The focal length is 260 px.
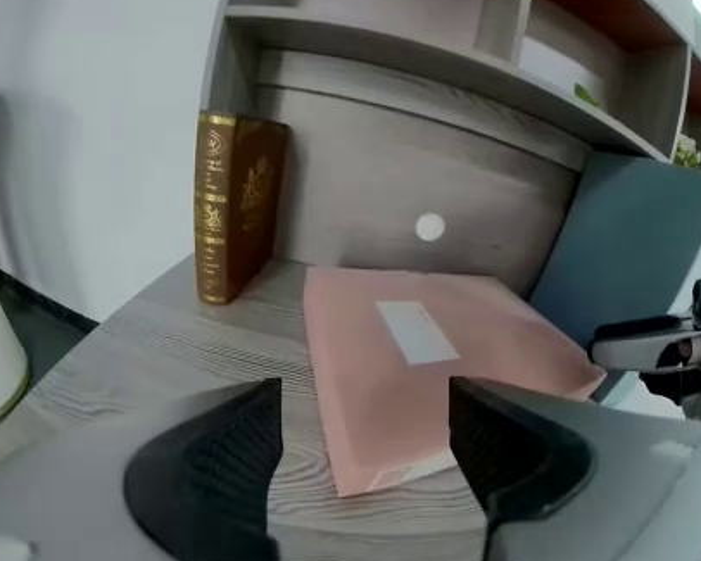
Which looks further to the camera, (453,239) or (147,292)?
(453,239)

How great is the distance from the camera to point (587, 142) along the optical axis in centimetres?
29.3

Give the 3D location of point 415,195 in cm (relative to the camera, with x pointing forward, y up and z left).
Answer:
(39.0, 13.3, -10.2)

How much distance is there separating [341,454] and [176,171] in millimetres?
473

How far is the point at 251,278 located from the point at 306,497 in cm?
28.7

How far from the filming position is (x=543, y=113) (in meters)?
0.262

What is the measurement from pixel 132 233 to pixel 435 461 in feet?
2.058

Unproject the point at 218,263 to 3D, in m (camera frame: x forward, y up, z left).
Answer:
(0.280, 0.018, 0.151)

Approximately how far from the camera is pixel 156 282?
0.314 metres

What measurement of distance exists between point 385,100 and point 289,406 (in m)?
0.387

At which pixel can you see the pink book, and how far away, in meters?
(427, 358), 0.221 meters

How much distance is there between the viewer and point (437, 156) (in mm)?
356

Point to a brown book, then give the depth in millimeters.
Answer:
(232, 208), 260 millimeters

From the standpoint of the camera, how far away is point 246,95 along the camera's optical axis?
0.287 meters

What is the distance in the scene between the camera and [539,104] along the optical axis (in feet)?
0.778

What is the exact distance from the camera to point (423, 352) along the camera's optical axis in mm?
226

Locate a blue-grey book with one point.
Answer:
[632, 245]

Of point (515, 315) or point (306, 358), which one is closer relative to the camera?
point (306, 358)

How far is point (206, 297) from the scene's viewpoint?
302 millimetres

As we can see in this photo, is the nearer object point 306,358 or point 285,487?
point 285,487
